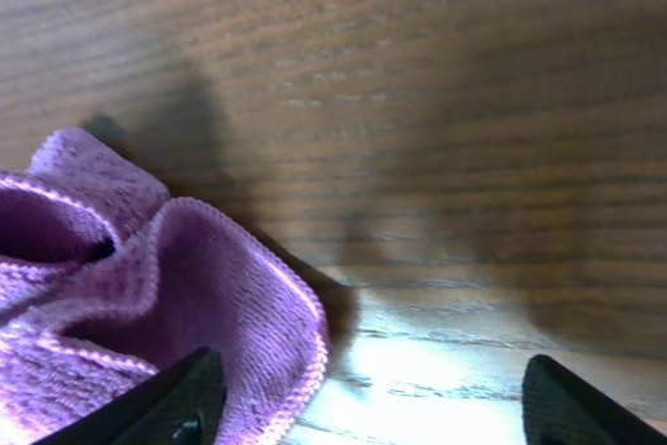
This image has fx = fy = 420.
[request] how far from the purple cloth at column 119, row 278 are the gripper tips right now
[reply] 7.6 centimeters
